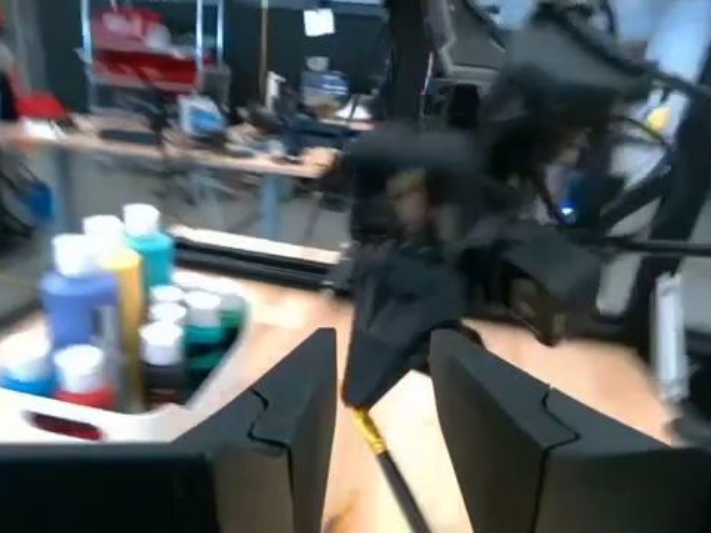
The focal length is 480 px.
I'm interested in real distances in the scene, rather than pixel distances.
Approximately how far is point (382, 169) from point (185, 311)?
0.263 meters

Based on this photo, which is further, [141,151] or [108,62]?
[108,62]

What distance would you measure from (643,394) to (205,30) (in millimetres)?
4528

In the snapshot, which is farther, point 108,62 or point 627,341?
point 108,62

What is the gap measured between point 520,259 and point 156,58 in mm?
4729

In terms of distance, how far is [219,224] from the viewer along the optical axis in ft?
11.267

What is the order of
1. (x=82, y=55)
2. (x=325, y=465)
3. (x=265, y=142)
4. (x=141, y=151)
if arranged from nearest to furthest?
(x=325, y=465)
(x=141, y=151)
(x=265, y=142)
(x=82, y=55)

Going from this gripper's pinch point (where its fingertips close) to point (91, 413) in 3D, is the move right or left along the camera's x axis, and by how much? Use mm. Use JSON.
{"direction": "left", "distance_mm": 180}

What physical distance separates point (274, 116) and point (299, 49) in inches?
93.08

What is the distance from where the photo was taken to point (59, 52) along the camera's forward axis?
14.081 feet

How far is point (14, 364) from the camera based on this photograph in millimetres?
317

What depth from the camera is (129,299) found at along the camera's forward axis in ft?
1.264

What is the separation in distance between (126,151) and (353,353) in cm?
214.2

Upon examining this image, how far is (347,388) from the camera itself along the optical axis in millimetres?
242

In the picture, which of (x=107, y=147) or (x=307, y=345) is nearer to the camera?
(x=307, y=345)

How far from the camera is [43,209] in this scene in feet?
9.705

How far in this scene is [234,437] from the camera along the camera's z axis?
0.060 m

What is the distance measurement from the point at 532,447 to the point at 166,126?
2.468 m

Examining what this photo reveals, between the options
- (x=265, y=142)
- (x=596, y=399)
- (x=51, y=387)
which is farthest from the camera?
(x=265, y=142)

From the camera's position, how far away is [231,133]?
2349mm

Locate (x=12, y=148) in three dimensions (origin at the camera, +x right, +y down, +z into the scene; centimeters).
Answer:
(-197.9, -67.9, 269.4)

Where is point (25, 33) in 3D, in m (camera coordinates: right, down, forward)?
(-2.999, -2.122, 4.257)

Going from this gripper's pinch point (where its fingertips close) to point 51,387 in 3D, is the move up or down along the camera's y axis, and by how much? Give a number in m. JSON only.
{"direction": "down", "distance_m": 0.063}

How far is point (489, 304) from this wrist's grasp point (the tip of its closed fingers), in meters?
0.183

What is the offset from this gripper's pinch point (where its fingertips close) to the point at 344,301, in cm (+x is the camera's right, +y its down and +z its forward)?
(-2.4, 3.0, 57.8)

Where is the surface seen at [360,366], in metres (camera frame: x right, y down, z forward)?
(0.002, 0.051, 0.243)

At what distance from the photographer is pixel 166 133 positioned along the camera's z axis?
2206mm
